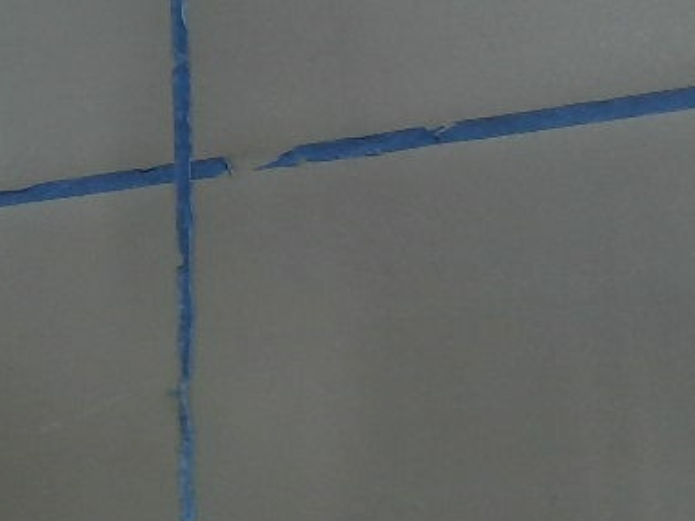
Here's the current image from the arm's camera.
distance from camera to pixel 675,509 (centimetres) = 34.9
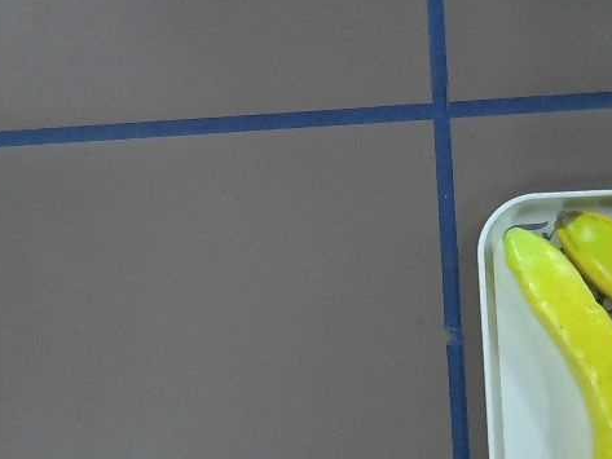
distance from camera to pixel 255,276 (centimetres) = 37.6
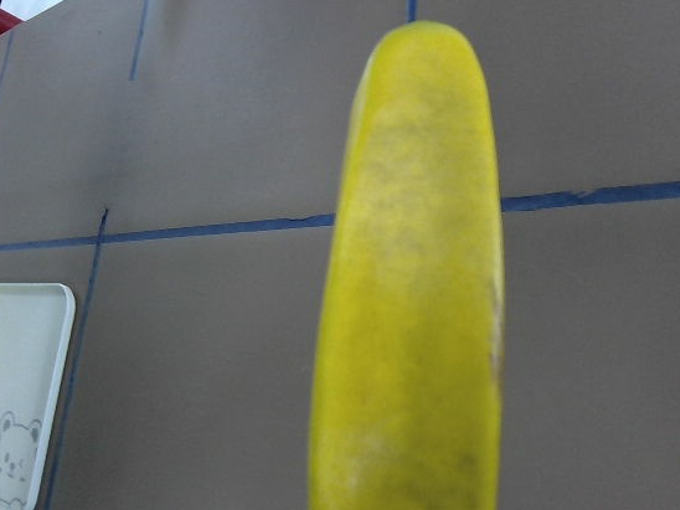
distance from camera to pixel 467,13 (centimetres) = 44.1
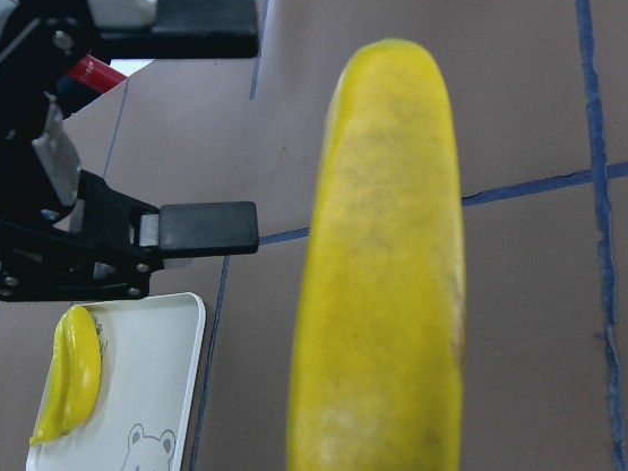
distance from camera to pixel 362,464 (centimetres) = 10.4
